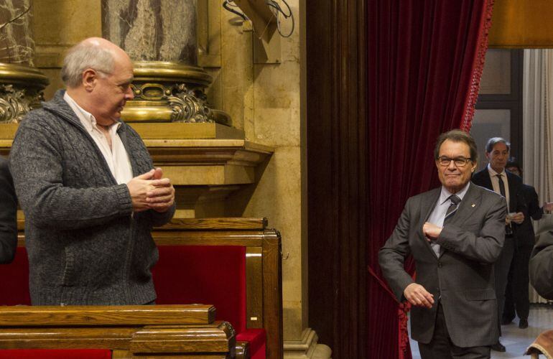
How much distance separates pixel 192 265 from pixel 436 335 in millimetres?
1169

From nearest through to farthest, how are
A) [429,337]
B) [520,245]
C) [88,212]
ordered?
1. [88,212]
2. [429,337]
3. [520,245]

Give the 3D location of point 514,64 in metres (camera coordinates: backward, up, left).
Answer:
(-8.71, 1.31, -2.71)

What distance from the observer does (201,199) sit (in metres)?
3.57

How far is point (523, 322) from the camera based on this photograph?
24.2 feet

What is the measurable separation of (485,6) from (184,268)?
8.45 ft

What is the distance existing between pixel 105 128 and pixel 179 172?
0.83 meters

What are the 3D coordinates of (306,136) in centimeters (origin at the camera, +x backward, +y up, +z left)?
(-450, 26, -18)

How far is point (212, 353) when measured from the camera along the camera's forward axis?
5.97ft

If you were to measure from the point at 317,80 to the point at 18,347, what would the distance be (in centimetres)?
306

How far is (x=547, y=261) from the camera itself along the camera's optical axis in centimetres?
198

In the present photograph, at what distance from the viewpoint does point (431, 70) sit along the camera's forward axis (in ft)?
15.3

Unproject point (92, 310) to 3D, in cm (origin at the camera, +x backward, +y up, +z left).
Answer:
(-197, -34, 47)

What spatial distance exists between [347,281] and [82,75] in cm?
265

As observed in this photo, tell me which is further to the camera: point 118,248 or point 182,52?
point 182,52

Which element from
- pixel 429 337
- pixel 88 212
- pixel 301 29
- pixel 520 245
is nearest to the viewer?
pixel 88 212

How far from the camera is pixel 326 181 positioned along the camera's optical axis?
15.3ft

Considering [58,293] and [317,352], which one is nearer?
[58,293]

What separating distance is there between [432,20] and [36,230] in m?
3.06

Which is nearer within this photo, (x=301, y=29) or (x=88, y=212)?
(x=88, y=212)

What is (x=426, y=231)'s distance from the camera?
3430mm

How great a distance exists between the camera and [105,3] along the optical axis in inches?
144

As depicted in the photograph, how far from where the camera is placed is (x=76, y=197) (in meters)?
2.28
